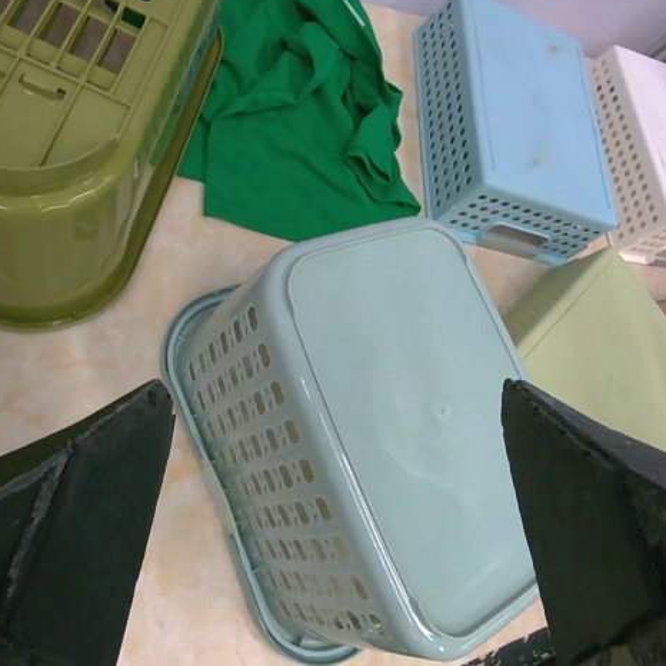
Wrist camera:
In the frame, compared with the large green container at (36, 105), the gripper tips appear lower.
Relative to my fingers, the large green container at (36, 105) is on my left.
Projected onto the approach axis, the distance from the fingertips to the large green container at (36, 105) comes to 18.8 centimeters.
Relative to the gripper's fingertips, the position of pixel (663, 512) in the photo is lower.
